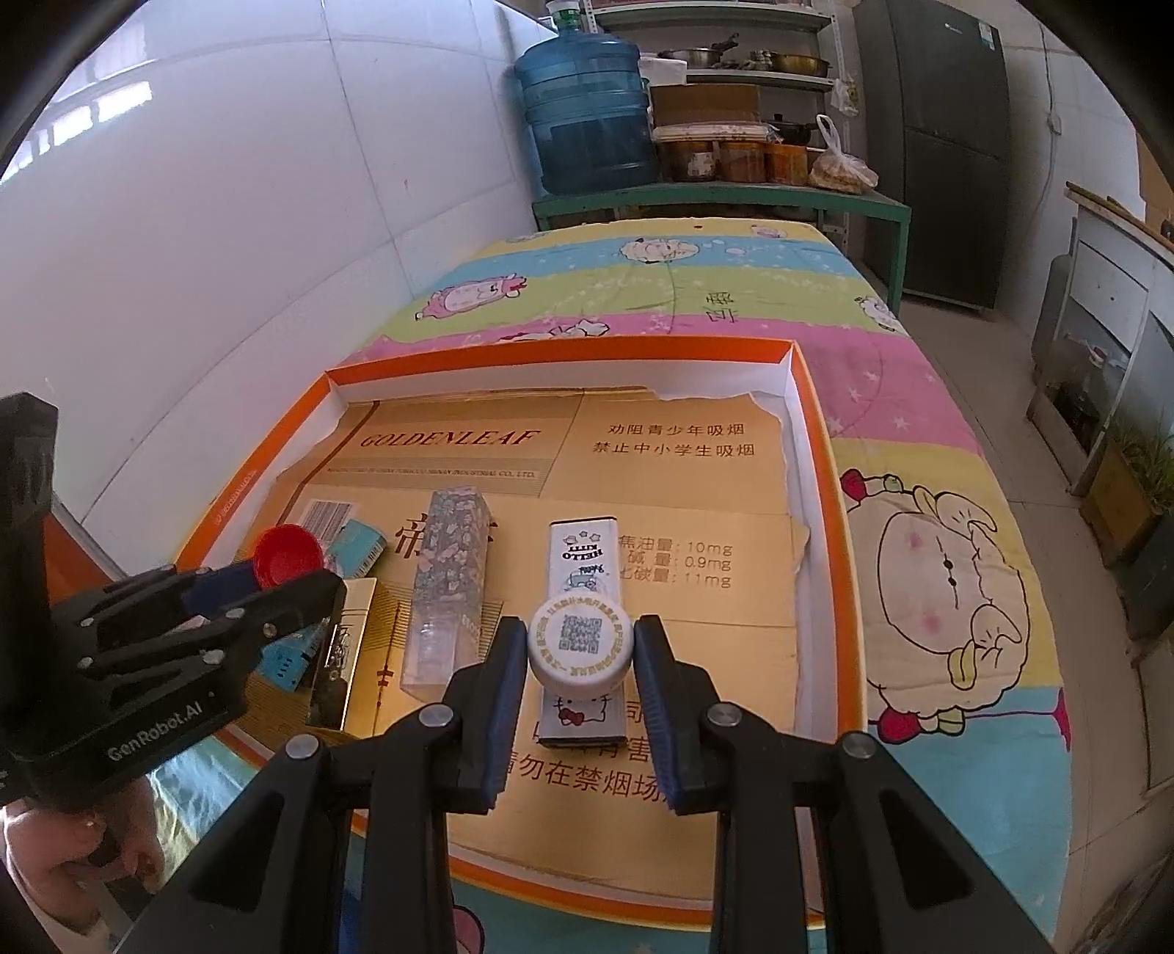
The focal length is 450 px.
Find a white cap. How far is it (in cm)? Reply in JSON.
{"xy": [580, 644], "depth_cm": 11.8}
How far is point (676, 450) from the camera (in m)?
0.20
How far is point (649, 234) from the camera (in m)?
0.48
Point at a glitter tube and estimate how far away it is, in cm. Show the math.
Position in the image: (447, 580)
Edges: (412, 589), (483, 598)
Apparent size = sqrt((483 - 412)**2 + (598 - 589)**2) = 72 px
Physical size ~ 2.5 cm
Depth = focal length * physical size / apparent size = 450 * 2.5 / 72 = 15.6 cm
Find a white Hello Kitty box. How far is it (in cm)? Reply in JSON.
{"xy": [583, 558], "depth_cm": 15.1}
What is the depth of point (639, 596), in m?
0.15
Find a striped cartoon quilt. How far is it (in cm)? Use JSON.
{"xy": [939, 529], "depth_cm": 14.7}
